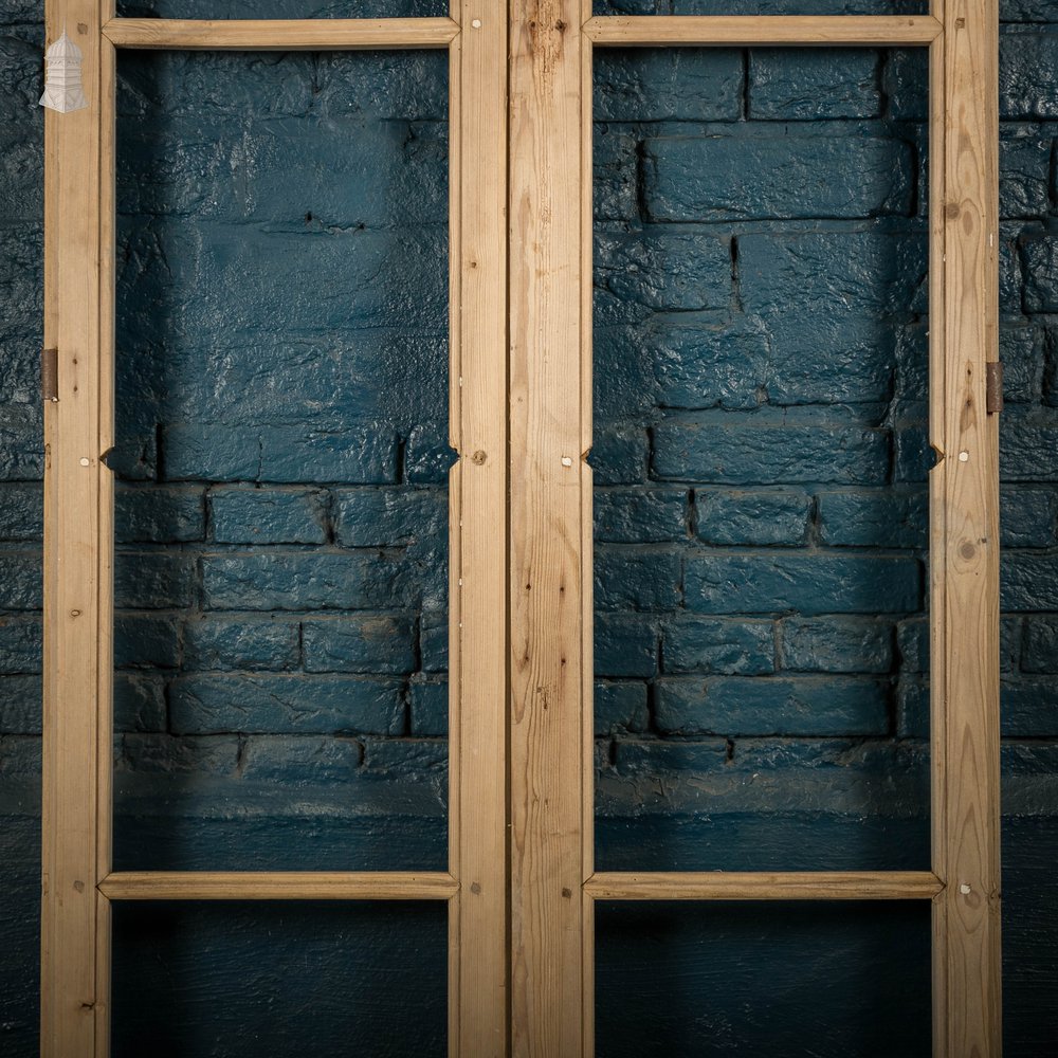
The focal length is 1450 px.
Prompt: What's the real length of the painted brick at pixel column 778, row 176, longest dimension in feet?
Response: It measures roughly 0.8 ft.

